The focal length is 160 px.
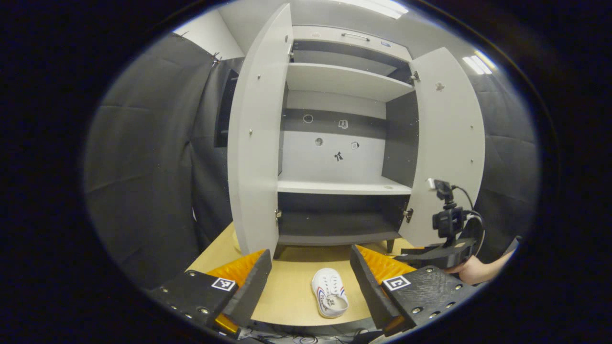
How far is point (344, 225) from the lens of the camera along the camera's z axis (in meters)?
0.562

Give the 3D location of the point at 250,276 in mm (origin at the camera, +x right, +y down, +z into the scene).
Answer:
(-42, 89, 84)

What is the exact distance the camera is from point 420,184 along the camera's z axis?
40.3 centimetres

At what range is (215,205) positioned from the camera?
2.608 feet

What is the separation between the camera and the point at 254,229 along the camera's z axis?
0.723ft

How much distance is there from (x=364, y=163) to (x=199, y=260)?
846 millimetres

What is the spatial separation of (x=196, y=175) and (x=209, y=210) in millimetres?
261

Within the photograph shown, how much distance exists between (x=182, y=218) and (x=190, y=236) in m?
0.166

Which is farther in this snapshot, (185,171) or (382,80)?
(185,171)

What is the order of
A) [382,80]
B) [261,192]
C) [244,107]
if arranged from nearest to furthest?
1. [244,107]
2. [261,192]
3. [382,80]

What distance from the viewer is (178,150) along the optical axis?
0.643 meters

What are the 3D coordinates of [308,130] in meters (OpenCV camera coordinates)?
(0.006, -0.209, 0.623)

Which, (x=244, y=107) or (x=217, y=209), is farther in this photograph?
(x=217, y=209)

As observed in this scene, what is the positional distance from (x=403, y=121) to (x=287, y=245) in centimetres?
75.1

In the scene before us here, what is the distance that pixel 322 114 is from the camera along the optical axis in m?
0.611

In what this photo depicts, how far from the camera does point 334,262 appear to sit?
1.546 ft

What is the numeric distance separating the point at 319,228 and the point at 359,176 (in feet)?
1.037

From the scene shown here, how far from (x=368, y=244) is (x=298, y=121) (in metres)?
0.686

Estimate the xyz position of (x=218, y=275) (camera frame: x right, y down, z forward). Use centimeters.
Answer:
(-6.7, 8.8, 7.6)

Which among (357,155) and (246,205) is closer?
(246,205)

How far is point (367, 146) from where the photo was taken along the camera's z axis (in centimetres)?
64.1

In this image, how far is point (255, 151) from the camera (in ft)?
0.724

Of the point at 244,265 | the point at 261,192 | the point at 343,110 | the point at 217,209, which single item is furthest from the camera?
the point at 217,209
